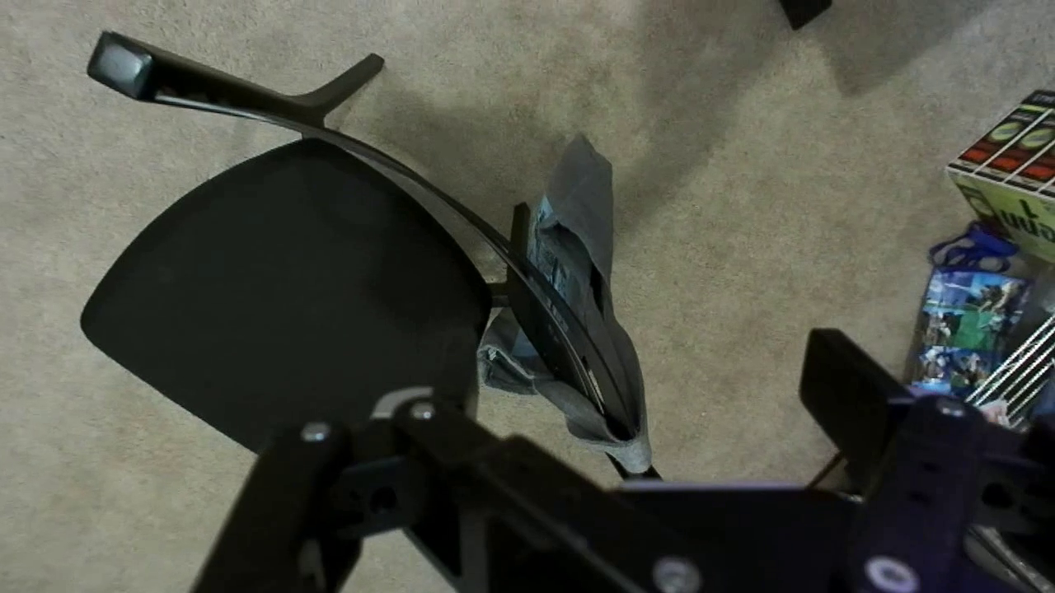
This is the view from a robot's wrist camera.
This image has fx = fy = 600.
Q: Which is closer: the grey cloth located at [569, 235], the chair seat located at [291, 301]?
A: the grey cloth
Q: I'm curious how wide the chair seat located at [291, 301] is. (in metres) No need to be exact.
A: 0.39 metres
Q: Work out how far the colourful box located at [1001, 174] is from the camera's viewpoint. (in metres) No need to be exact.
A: 1.19 metres
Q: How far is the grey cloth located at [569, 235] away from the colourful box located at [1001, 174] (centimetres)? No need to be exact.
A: 104 centimetres
